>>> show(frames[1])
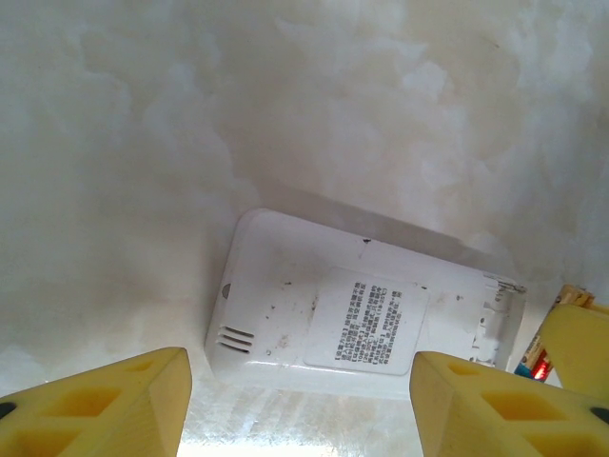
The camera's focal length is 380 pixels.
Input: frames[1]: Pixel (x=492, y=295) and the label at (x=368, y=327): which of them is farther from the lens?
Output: pixel (x=492, y=295)
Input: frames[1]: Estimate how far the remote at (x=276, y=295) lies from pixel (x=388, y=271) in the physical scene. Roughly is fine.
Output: 0.04 meters
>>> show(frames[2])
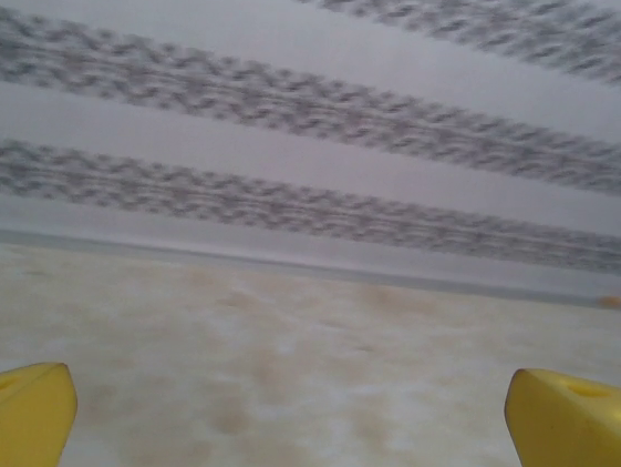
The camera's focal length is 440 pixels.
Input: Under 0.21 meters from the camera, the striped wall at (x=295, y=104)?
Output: no
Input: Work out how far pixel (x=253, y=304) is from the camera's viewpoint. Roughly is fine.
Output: 0.50 meters
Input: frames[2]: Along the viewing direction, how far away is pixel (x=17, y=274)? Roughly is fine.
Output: 0.44 meters
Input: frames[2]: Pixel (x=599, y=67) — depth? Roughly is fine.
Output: 0.52 meters
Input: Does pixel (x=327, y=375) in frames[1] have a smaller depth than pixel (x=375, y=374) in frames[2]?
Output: yes
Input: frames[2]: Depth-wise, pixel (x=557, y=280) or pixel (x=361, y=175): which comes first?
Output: pixel (x=361, y=175)
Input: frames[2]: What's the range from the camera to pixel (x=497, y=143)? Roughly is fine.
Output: 0.55 meters
